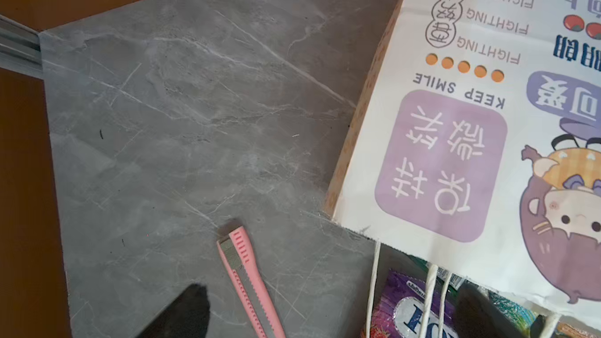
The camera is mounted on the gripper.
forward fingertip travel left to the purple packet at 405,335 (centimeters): 11.0
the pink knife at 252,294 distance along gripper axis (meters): 0.161
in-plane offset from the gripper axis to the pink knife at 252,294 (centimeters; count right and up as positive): [-8.5, -21.3]
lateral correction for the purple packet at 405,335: right
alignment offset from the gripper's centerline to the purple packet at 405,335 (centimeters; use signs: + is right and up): [7.2, -20.0]
